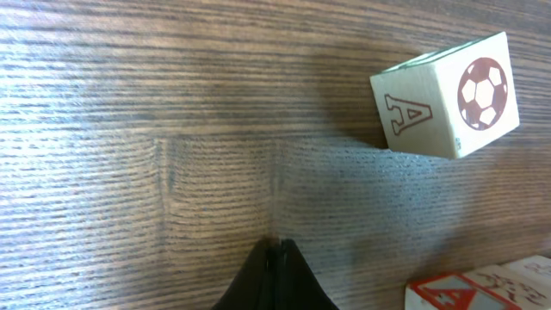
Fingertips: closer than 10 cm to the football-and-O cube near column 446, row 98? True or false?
True
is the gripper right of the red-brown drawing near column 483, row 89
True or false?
False
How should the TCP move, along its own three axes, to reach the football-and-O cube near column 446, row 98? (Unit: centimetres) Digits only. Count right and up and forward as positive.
5.0, 5.2, 0.8
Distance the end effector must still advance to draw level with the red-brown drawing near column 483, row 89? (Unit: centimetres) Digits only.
1.2
